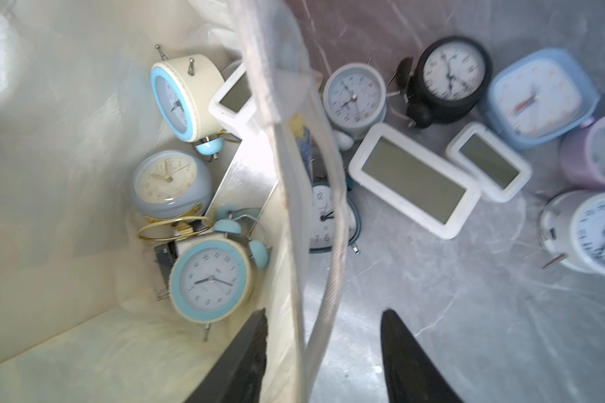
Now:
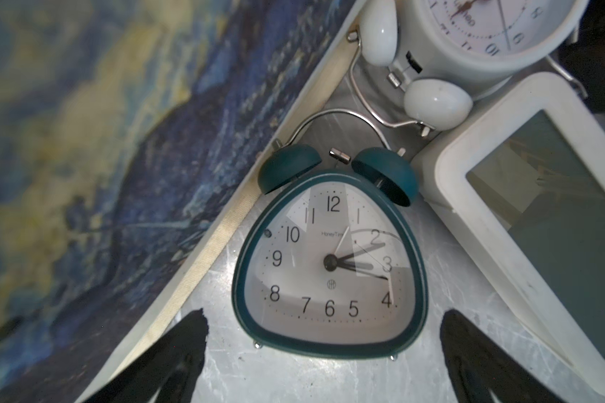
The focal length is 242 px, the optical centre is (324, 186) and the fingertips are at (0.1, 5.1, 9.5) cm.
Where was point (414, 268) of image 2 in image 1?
[352, 210]
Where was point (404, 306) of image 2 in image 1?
[352, 225]
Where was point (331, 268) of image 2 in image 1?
[323, 220]
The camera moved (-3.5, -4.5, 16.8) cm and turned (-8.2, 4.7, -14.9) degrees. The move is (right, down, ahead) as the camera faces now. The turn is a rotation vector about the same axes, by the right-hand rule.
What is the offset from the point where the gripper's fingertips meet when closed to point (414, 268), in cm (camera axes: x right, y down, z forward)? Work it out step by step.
Match in image 1: (352, 210)
Lens distortion: small
Corrected for the turn = (352, 210) rotated by (8.2, -4.7, 14.9) degrees = (330, 179)
Disparity in y = 179 - 268 = -89 px
Pixels from centre = 179 - 186 = -7 px
Depth = (focal length * move down - pixels from centre * move ahead) / disparity = (242 * (-4.5) - (-7) * 16.8) / (-89) = (-1089 - (-117.6)) / (-89) = -971.4 / (-89) = 10.9 cm
Right of the camera ≈ 4.1 cm
Down from the camera ≈ 3.4 cm
Offset = (right, down, depth) - fingertips = (4.1, 3.4, 10.9) - (0.1, 5.1, 9.5) = (4.0, -1.7, 1.4) cm
Would closing now pinch that exact spot? no
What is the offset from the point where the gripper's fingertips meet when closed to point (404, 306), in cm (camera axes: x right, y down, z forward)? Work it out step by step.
Match in image 1: (352, 225)
Lens distortion: small
Corrected for the turn = (352, 225) rotated by (8.2, -4.7, 14.9) degrees = (326, 194)
Disparity in y = 194 - 306 = -112 px
Pixels from centre = 194 - 186 = 8 px
Depth = (focal length * move down - pixels from centre * move ahead) / disparity = (242 * (-4.5) - 8 * 16.8) / (-112) = (-1089 - 134.4) / (-112) = -1223.4 / (-112) = 10.9 cm
Right of the camera ≈ 3.6 cm
Down from the camera ≈ 5.0 cm
Offset = (right, down, depth) - fingertips = (3.6, 5.0, 10.9) - (0.1, 5.1, 9.5) = (3.5, -0.1, 1.4) cm
Would closing now pinch that exact spot? maybe
